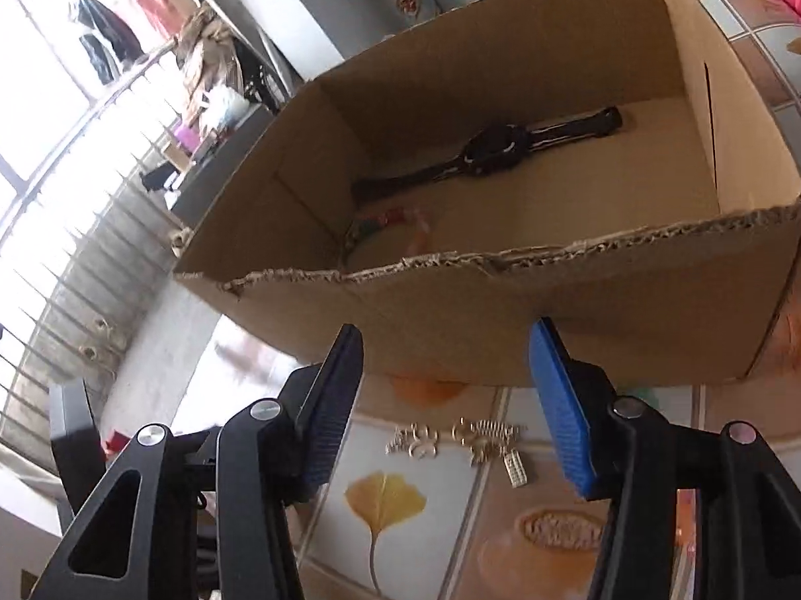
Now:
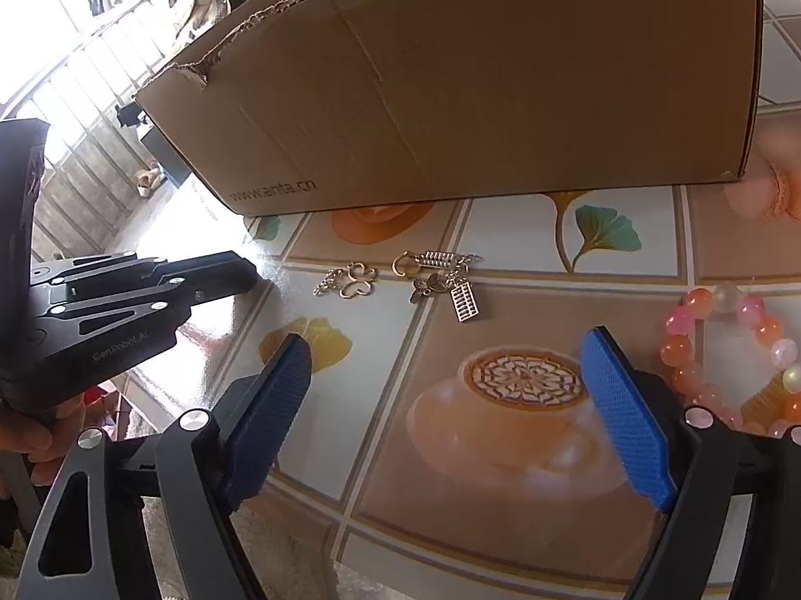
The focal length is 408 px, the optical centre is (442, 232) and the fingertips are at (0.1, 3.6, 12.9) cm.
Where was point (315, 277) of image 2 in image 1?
[384, 434]
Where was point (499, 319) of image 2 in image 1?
[544, 484]
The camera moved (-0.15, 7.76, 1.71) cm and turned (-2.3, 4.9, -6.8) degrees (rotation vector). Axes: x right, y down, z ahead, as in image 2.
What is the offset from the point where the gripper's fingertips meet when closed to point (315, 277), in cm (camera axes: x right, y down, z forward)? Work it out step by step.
Same point in image 1: (384, 434)
Lens distortion: too large to triangulate
Estimated depth ≈ 19.0 cm
Right of the camera ≈ -6.1 cm
Down from the camera ≈ 2.1 cm
Offset = (right, down, depth) - fingertips = (-6.1, 2.1, 19.0) - (0.1, 3.6, 12.9) = (-6.2, -1.5, 6.1) cm
Between the fingers? no
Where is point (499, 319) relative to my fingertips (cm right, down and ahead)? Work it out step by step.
Same point in image 1: (544, 484)
Lens distortion: too large to triangulate
Estimated depth ≈ 14.0 cm
Right of the camera = (x - centre x) · depth / focal length = (499 - 442) · 14.0 / 408 = 2.0 cm
Down from the camera = (y - centre y) · depth / focal length = (319 - 232) · 14.0 / 408 = 3.0 cm
Offset = (right, down, depth) - fingertips = (2.0, 3.0, 14.0) - (0.1, 3.6, 12.9) = (1.9, -0.6, 1.1) cm
Between the fingers? maybe
